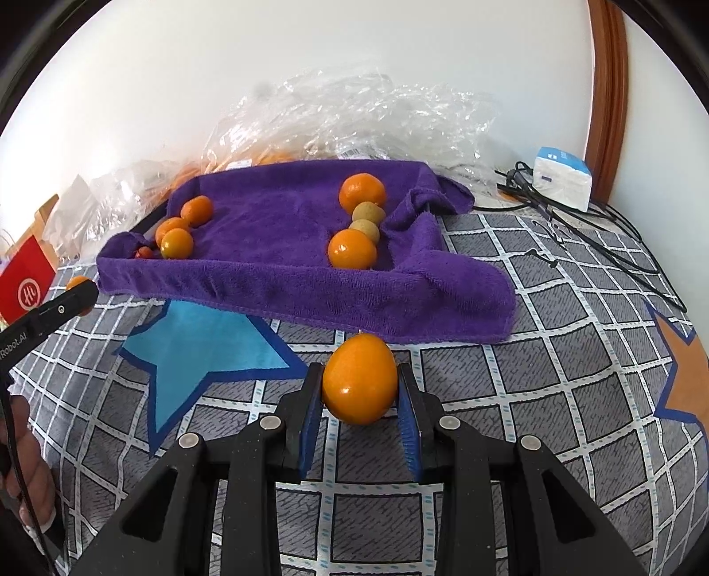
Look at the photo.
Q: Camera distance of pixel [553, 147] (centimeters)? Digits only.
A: 35.6
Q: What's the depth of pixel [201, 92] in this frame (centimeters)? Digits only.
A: 33.0
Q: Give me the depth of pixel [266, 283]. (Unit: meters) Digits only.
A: 0.154
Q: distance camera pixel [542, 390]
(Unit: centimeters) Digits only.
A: 11.8
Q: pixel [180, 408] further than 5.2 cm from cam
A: Yep
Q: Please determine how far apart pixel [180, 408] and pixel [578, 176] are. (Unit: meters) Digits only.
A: 0.464
